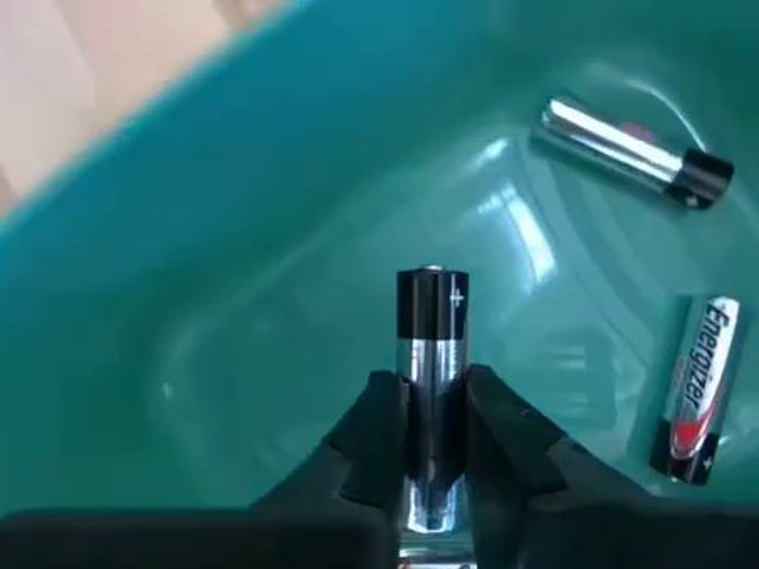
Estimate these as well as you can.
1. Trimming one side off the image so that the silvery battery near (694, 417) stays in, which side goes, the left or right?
Left
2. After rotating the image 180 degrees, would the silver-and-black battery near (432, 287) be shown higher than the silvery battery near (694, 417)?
No
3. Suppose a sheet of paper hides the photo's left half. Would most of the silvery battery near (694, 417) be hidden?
No
